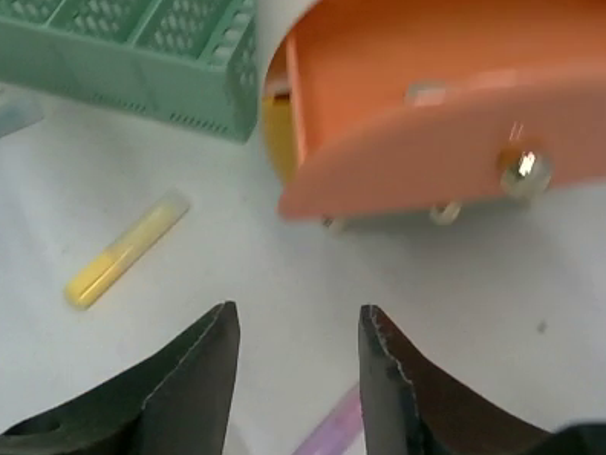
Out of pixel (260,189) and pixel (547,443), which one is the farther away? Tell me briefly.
I think pixel (260,189).

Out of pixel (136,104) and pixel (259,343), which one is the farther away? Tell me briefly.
I think pixel (136,104).

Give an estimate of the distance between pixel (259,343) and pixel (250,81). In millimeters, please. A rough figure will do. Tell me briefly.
~211 mm

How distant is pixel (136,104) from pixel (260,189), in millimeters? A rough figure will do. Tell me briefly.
Somewhere around 140 mm.

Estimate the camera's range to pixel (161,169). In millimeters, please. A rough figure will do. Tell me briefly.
Depth: 514 mm.

